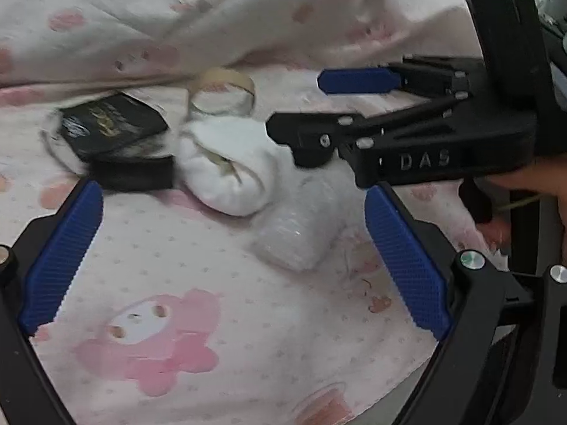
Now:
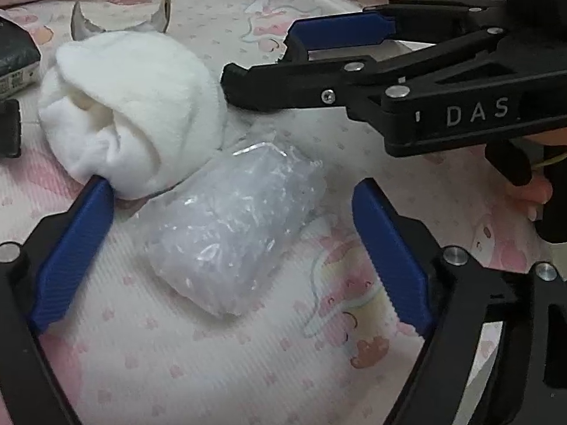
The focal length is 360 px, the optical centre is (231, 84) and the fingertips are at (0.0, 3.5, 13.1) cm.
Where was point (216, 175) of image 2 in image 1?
[294, 196]
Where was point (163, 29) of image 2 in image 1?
[248, 113]
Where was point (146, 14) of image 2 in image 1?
[230, 101]
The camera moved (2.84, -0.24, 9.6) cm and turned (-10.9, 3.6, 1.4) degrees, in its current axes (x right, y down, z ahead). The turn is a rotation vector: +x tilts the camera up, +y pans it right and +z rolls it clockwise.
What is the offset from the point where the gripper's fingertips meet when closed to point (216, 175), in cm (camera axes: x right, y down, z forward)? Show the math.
In image 1: (294, 196)
Lens distortion: too large to triangulate
Estimated depth ~ 10.2 cm
Right of the camera = (x - centre x) * depth / focal length = (216 - 231) * 10.2 / 360 = -0.4 cm
Down from the camera = (y - centre y) * depth / focal length = (175 - 84) * 10.2 / 360 = 2.6 cm
From the fingertips = (right, down, depth) - fingertips = (-0.4, 2.6, 10.2) - (0.0, 3.5, 13.1) = (-0.4, -0.9, -2.9) cm
Between the fingers? maybe
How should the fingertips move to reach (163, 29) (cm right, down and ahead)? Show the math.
In image 1: (248, 113)
Lens distortion: small
With the camera's turn undone = (248, 113) rotated by (10.9, -3.6, -1.4) degrees = (225, 44)
Shift in x = 225 - 163 = 62 px
Pixels from centre = 225 - 231 = -6 px
Depth = (focal length * move right - pixels from centre * move ahead) / shift = (360 * 2.84 - (-6) * 9.6) / 62 = (1022.4 - (-57.6)) / 62 = 1080 / 62 = 17.4 cm
Right of the camera = (x - centre x) * depth / focal length = (163 - 231) * 17.4 / 360 = -3.3 cm
Down from the camera = (y - centre y) * depth / focal length = (29 - 84) * 17.4 / 360 = -2.7 cm
From the fingertips = (right, down, depth) - fingertips = (-3.3, -2.7, 17.4) - (0.0, 3.5, 13.1) = (-3.3, -6.2, 4.3) cm
Between the fingers? no
